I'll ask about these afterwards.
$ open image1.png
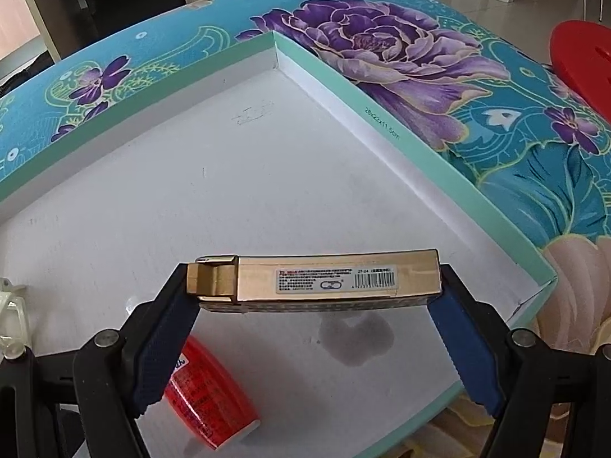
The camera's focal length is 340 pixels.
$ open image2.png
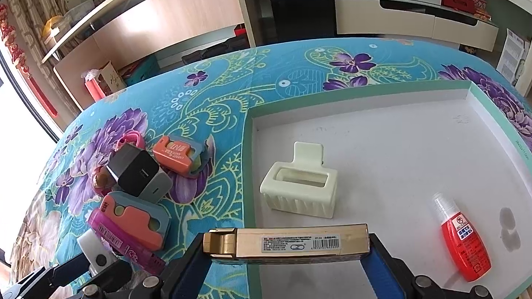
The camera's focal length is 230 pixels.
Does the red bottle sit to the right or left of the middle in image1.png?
left
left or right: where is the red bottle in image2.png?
right
